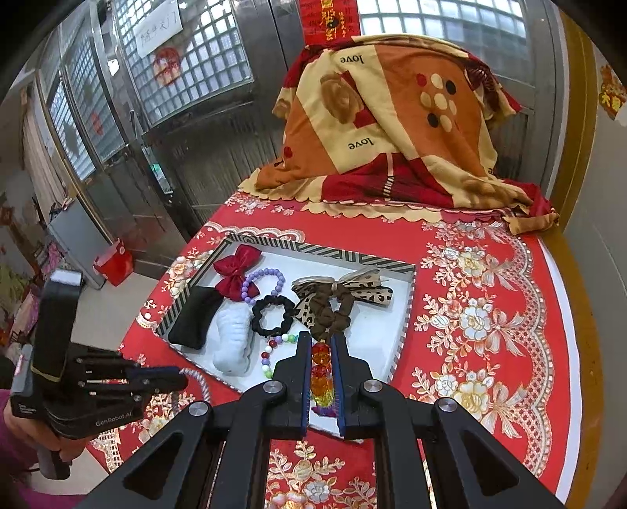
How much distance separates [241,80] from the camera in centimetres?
56.8

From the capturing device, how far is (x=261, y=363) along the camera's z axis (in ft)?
0.927

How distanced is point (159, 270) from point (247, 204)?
1697 millimetres

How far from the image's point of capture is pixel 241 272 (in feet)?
1.256

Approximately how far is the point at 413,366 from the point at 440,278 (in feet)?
0.466

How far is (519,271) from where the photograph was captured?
0.966 feet

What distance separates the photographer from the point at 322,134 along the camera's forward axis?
0.496 m

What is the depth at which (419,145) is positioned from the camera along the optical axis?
41.1 cm

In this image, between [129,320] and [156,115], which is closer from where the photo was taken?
[156,115]

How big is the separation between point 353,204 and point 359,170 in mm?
96

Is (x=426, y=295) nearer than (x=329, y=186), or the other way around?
(x=426, y=295)

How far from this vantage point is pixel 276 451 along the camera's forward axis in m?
0.214

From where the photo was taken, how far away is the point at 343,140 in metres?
0.494

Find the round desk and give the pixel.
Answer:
[557,274]

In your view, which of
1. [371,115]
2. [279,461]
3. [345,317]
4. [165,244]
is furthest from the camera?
[165,244]

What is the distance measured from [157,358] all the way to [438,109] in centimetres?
71.9

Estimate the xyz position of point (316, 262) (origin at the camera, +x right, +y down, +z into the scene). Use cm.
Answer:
(0.1, -2.3, 38.0)

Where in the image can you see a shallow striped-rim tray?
(404, 312)

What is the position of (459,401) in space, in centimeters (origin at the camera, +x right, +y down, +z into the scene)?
(16.1, 13.9, 21.0)
